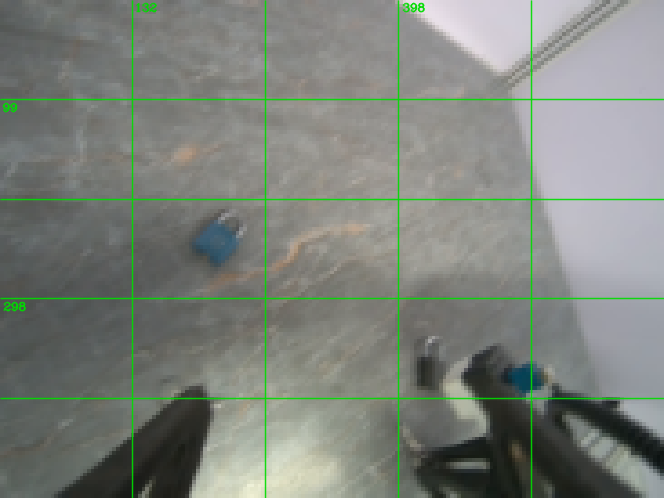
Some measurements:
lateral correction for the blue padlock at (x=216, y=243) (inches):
3.6 left
